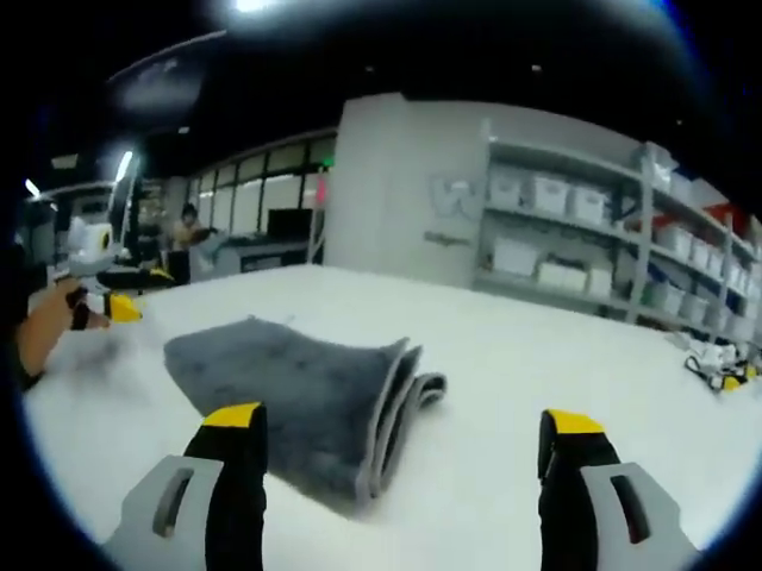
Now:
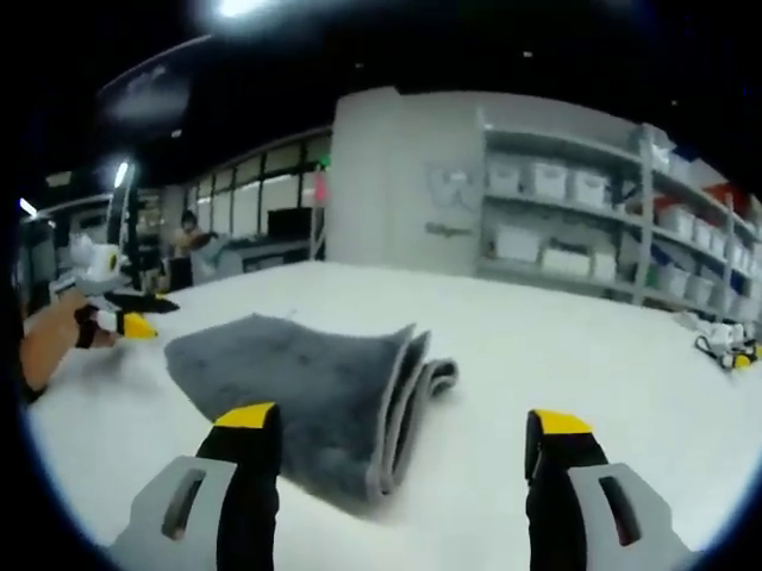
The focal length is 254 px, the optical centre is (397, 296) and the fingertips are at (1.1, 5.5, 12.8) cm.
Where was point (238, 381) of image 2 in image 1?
[236, 383]
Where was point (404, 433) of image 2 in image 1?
[392, 441]
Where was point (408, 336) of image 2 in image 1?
[401, 350]
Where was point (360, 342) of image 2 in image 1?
[354, 351]
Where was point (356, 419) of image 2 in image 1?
[349, 426]
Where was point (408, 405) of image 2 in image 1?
[398, 415]
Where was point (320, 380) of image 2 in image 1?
[315, 386]
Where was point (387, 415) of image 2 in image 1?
[378, 424]
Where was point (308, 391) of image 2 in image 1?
[303, 397]
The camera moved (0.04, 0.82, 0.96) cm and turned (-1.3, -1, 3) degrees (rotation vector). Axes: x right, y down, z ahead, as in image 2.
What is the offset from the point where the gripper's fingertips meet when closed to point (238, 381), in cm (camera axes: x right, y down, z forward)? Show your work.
In image 1: (236, 383)
Lens distortion: too large to triangulate
Depth by eye ≈ 18.2 cm
Right of the camera ≈ -13.9 cm
Down from the camera ≈ 7.5 cm
From the fingertips = (right, down, depth) - fingertips = (-13.9, 7.5, 18.2) - (1.1, 5.5, 12.8) = (-15.0, 2.0, 5.4) cm
If I closed now, would that point be between the fingertips? no
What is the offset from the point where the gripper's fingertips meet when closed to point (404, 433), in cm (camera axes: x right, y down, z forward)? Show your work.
In image 1: (392, 441)
Lens distortion: too large to triangulate
Depth by eye ≈ 16.6 cm
Right of the camera ≈ 0.5 cm
Down from the camera ≈ 10.0 cm
From the fingertips = (right, down, depth) - fingertips = (0.5, 10.0, 16.6) - (1.1, 5.5, 12.8) = (-0.6, 4.5, 3.8) cm
If I closed now, would that point be between the fingertips? no
